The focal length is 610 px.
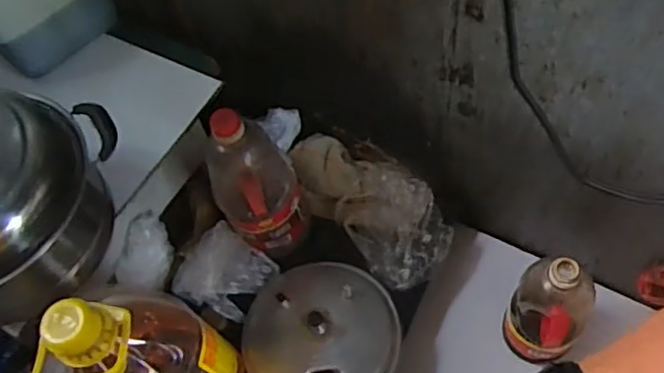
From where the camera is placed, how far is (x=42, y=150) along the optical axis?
25.08 inches

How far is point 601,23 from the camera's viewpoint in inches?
22.32

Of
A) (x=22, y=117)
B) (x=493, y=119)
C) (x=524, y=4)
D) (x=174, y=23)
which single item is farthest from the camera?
(x=174, y=23)

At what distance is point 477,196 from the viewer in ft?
2.939

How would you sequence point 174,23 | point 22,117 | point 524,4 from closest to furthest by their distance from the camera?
point 524,4 → point 22,117 → point 174,23

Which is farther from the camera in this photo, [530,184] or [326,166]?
[326,166]

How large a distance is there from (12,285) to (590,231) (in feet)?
2.434

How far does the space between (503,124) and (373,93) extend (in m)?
0.200

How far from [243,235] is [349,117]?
0.242 metres

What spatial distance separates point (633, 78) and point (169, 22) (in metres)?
0.650

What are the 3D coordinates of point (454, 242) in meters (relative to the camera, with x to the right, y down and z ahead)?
(0.196, 0.089, 0.958)

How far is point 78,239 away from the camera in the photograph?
2.261 ft

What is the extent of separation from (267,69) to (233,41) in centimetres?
6.3

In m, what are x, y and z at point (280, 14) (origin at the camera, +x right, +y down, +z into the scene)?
(-0.067, -0.230, 0.832)

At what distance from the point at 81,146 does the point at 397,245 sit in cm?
46.7

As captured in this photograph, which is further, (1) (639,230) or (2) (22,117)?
(1) (639,230)

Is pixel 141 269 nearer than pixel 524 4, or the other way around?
pixel 524 4

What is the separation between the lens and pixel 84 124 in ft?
2.277

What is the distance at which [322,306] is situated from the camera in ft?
2.885

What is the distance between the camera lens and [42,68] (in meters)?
0.885

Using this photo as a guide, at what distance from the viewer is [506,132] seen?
0.763 meters

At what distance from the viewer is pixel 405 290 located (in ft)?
2.937

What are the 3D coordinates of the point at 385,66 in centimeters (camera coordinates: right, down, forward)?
(7.1, -15.7, 80.7)
